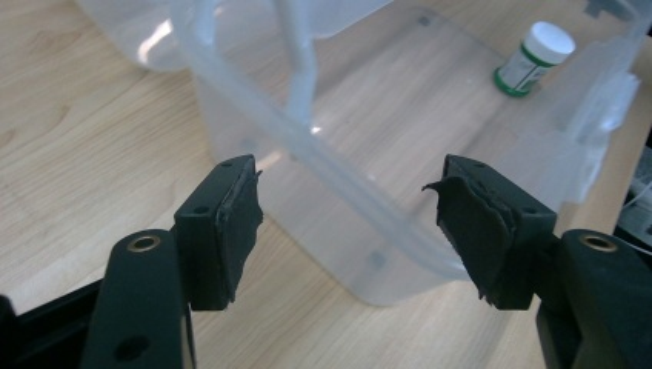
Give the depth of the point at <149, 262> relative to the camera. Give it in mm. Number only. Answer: 65
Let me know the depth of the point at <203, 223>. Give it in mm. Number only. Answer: 73
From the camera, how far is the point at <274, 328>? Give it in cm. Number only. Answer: 19
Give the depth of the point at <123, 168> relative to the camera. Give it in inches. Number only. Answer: 9
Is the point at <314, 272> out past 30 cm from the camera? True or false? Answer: False
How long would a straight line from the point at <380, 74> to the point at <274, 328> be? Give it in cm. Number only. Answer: 23
